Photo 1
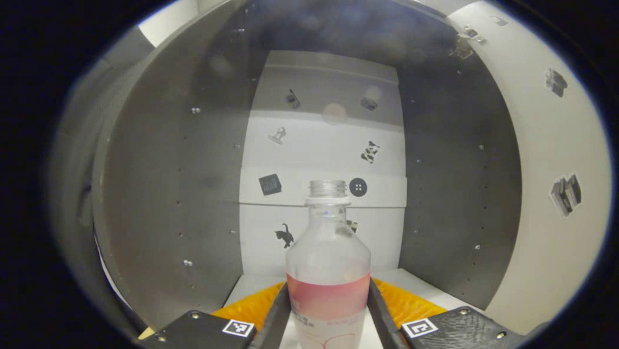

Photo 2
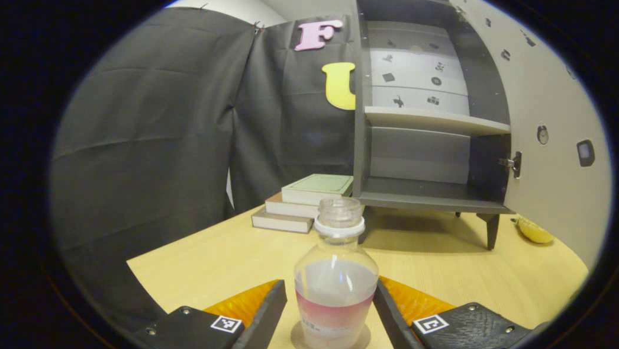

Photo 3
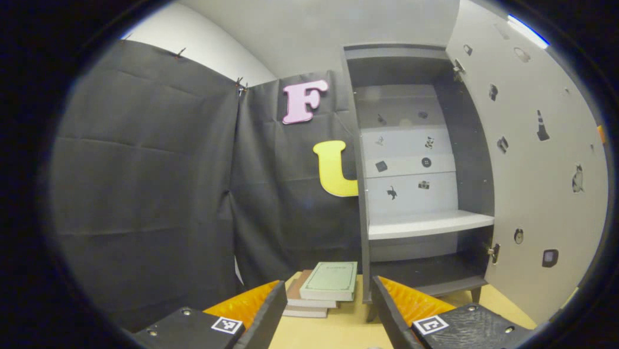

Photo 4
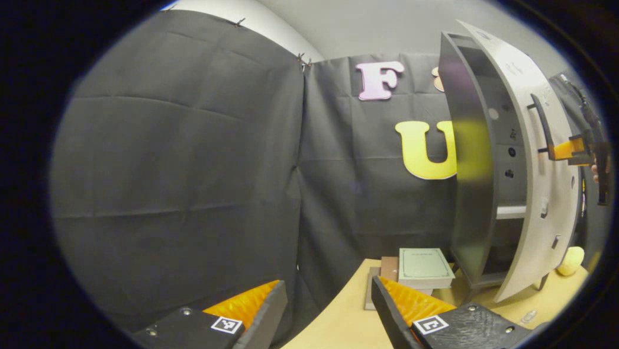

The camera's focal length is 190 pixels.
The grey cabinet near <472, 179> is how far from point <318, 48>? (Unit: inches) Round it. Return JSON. {"value_in": 103}
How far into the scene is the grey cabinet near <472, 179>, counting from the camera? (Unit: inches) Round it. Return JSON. {"value_in": 16}
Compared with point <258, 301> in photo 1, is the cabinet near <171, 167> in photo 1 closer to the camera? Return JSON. {"value": false}
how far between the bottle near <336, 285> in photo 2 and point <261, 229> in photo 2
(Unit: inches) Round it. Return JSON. {"value_in": 19}
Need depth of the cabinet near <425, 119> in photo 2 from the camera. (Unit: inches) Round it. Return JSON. {"value_in": 14}
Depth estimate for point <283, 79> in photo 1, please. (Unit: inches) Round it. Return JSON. {"value_in": 16}
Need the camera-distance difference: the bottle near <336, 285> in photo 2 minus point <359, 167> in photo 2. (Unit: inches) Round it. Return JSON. {"value_in": -11}
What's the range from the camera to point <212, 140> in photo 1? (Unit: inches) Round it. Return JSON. {"value_in": 9}
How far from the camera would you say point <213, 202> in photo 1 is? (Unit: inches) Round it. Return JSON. {"value_in": 9}
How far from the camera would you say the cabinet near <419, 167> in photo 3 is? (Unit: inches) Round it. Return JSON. {"value_in": 25}
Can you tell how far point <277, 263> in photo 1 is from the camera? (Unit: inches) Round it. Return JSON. {"value_in": 14}
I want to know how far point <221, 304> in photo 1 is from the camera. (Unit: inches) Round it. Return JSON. {"value_in": 8}
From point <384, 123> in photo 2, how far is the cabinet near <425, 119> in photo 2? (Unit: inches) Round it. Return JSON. {"value_in": 6}
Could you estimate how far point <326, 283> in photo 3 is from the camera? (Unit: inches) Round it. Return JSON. {"value_in": 21}
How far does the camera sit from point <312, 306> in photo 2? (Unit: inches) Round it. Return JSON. {"value_in": 4}
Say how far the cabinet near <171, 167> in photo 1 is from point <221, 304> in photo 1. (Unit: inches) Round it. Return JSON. {"value_in": 9}
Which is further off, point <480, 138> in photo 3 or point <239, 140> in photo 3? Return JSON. {"value": "point <239, 140> in photo 3"}
